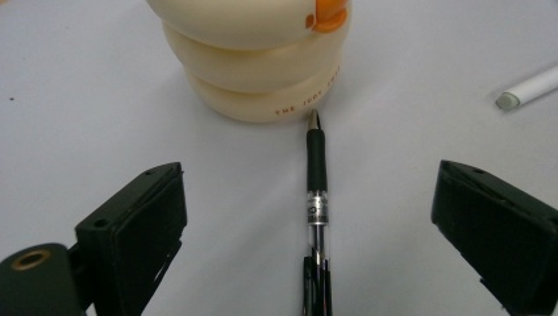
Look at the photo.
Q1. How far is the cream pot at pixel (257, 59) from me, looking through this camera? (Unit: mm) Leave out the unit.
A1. 129

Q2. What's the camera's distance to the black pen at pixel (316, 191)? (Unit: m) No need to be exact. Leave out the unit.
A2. 0.16

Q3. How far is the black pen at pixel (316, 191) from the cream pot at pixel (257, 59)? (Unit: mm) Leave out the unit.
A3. 79

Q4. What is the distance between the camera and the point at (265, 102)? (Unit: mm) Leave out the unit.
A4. 160

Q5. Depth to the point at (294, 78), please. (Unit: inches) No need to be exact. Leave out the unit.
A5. 6

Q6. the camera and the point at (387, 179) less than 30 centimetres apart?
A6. yep

